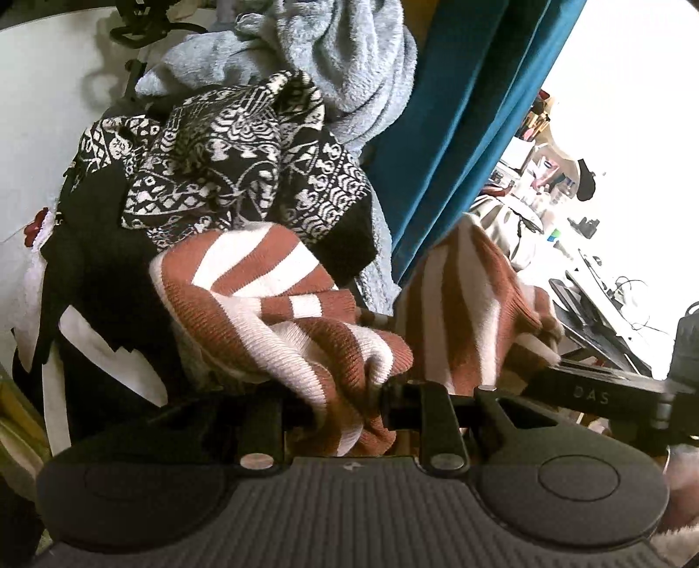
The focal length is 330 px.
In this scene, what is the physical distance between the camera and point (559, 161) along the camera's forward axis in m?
0.81

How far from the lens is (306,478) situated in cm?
5.6

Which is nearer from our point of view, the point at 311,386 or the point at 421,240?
the point at 311,386

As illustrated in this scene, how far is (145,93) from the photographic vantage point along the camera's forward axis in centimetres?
29.0

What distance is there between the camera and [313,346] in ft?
0.35

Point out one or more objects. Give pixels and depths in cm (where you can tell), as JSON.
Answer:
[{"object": "brown-and-white striped knit sweater", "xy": [280, 315]}, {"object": "black-and-white patterned knit", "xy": [236, 175], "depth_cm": 22.7}, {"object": "teal curtain", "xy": [472, 109], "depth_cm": 35.8}, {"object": "black garment", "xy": [92, 271]}]

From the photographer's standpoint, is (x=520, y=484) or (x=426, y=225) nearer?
(x=520, y=484)

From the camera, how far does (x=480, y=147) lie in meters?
0.39

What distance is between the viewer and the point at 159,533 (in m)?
0.04

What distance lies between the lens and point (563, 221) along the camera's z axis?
2.611ft

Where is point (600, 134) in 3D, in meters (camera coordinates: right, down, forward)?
(0.822, -0.509, 0.758)

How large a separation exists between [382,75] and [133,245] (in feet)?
0.96

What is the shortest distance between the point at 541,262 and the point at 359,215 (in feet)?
1.98

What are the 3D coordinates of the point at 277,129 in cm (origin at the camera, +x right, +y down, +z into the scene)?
(-6.3, -13.2, 24.5)

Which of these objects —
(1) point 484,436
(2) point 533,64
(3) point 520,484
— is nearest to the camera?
(3) point 520,484

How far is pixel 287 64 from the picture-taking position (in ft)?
0.87

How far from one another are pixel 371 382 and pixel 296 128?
23.3cm

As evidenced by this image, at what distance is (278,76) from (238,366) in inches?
9.69
